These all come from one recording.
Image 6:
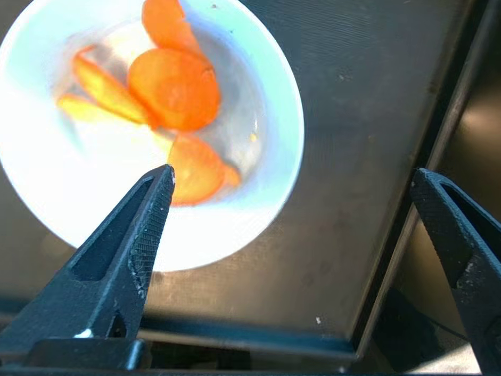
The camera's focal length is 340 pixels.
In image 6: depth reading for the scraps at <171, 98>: 172 mm
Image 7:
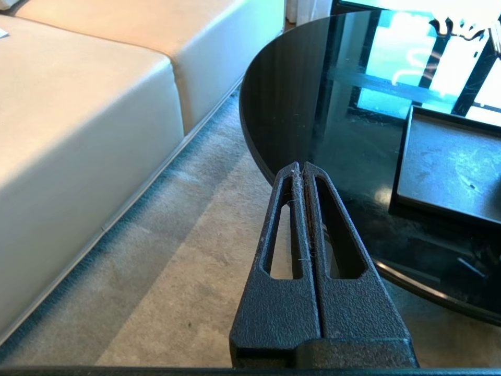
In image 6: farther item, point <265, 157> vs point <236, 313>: point <236, 313>
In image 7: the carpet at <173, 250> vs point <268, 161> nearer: point <268, 161>
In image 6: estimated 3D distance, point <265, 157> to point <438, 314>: 178 mm
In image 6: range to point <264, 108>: 179 mm
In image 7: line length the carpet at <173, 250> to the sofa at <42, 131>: 461 mm
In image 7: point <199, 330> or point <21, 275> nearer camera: point <21, 275>
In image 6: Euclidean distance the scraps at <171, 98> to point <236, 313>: 143 mm
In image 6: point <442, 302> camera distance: 236 mm
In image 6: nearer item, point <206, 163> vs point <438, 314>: point <206, 163>
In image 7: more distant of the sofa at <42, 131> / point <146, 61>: point <146, 61>
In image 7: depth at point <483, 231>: 455 mm
